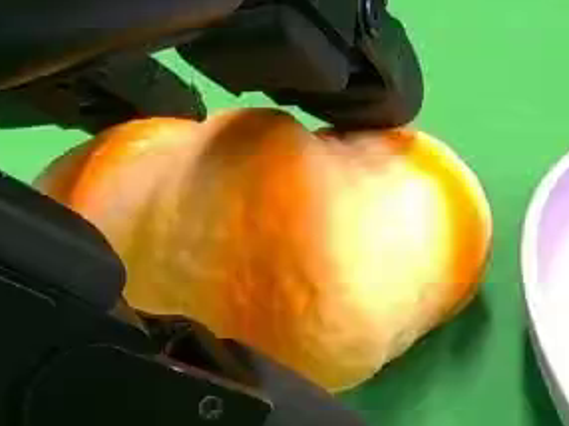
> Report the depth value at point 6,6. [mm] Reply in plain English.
Point 6,6 has a depth from the camera of 64 mm.
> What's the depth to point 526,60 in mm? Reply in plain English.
The camera depth at point 526,60 is 333 mm.
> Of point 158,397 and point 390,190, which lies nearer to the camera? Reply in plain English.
Weighing point 158,397 against point 390,190 for camera distance, the nearer is point 158,397.
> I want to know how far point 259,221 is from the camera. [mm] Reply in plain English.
Point 259,221 lies at roughly 130 mm from the camera.
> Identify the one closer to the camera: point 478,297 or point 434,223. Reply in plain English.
Of point 478,297 and point 434,223, the lower depth value goes to point 434,223.
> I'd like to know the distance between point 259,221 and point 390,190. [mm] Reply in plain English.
The estimated distance from point 390,190 to point 259,221 is 31 mm.
